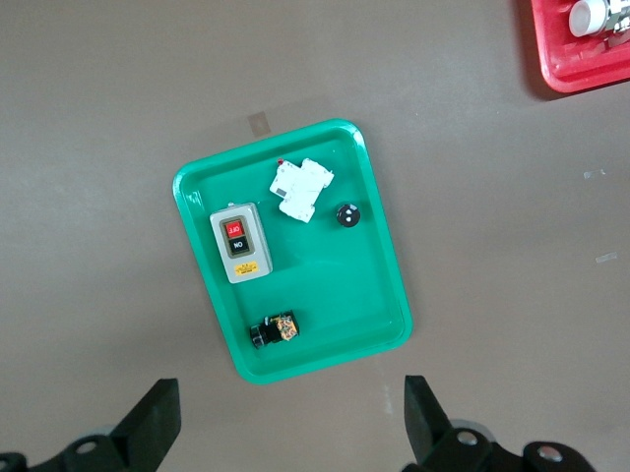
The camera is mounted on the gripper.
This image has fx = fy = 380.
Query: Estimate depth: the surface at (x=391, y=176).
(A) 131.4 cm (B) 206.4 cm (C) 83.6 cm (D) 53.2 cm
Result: (D)
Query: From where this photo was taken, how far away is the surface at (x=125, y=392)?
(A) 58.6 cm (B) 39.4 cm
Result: (A)
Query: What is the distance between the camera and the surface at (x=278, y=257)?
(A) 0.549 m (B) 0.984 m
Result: (A)
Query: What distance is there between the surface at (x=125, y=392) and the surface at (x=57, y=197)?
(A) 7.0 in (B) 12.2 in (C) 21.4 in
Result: (B)
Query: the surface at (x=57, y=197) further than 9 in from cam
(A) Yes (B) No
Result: (A)
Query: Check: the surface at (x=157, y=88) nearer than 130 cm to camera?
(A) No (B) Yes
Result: (B)
